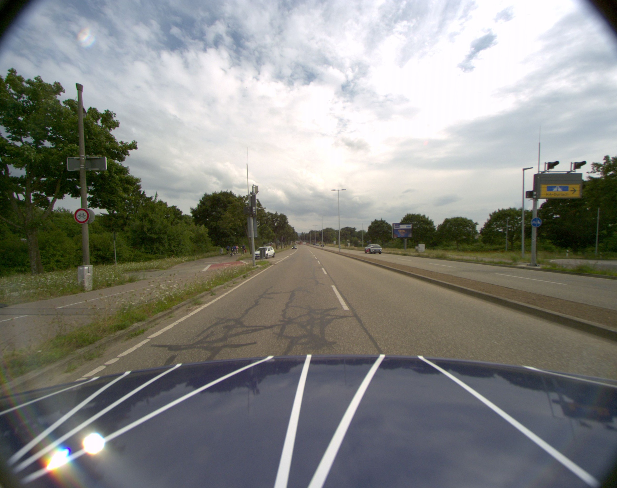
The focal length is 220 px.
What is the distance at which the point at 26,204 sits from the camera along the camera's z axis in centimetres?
1289

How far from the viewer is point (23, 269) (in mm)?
14405

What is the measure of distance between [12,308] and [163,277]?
755 centimetres

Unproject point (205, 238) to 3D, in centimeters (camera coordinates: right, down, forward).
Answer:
(-1650, -121, 3415)

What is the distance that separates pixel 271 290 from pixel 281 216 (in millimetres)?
50376

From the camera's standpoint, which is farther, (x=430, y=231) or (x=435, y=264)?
(x=430, y=231)

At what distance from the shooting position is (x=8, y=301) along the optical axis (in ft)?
19.4

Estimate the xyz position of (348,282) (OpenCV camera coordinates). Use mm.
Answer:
(1752, 1649, 9872)

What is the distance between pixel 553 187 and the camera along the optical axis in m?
13.1

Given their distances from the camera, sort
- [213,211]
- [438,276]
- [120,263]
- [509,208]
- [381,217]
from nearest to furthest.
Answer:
[438,276], [120,263], [213,211], [509,208], [381,217]

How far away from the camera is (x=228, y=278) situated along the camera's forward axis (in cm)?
957

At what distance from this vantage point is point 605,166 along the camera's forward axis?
19.4m

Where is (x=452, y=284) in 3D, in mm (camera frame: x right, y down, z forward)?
(5256, 1410, 7951)

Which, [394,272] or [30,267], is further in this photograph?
[30,267]

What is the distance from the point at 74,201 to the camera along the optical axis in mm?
14855

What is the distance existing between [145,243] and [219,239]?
17170mm

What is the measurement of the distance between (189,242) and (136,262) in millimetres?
7661

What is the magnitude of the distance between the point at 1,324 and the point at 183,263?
20.3 meters

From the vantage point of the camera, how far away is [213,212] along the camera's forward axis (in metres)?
43.2

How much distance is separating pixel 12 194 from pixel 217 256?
67.4 feet

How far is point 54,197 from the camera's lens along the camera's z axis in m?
13.3

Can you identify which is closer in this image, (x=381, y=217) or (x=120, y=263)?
(x=120, y=263)

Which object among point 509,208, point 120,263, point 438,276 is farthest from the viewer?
point 509,208
